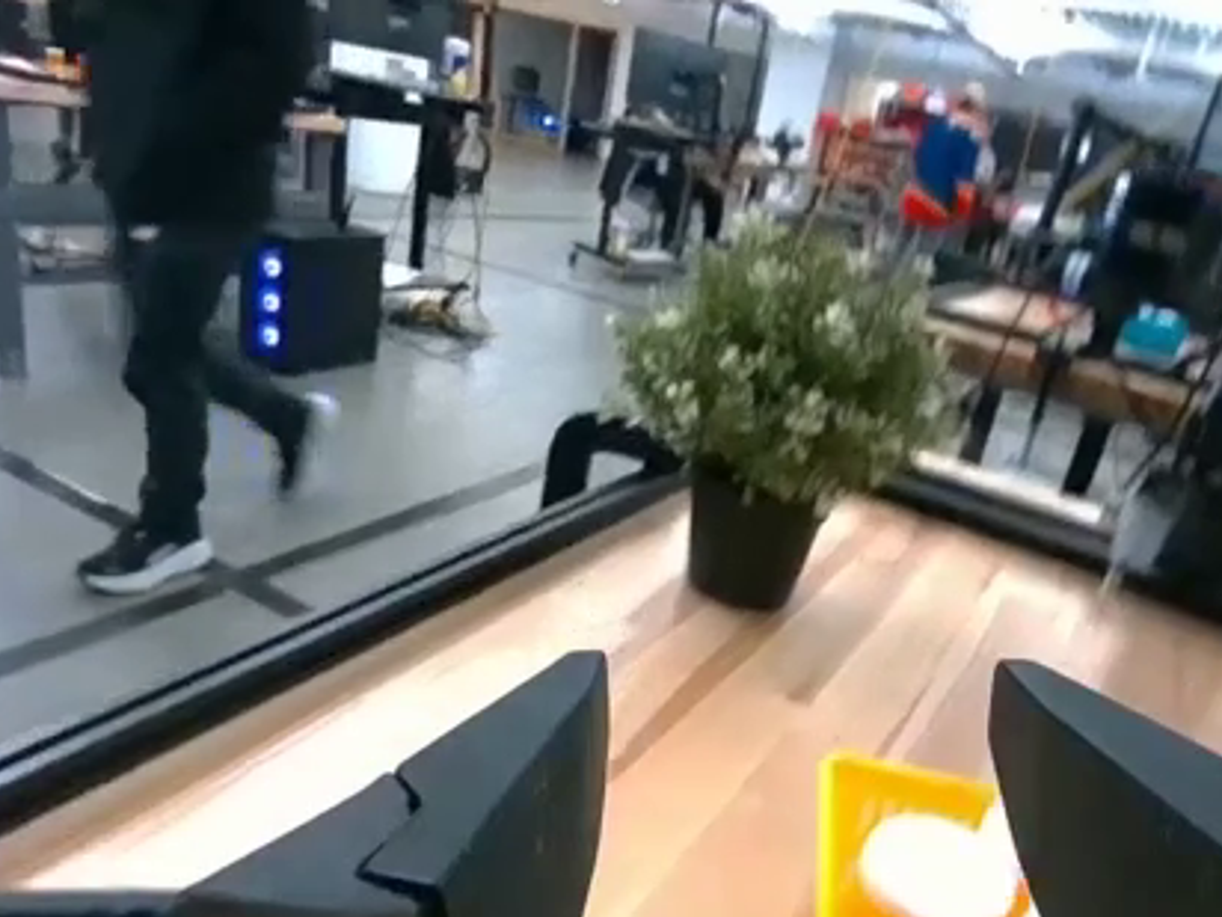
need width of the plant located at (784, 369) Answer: approximately 16.4 cm
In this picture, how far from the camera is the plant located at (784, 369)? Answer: approximately 48.1 cm
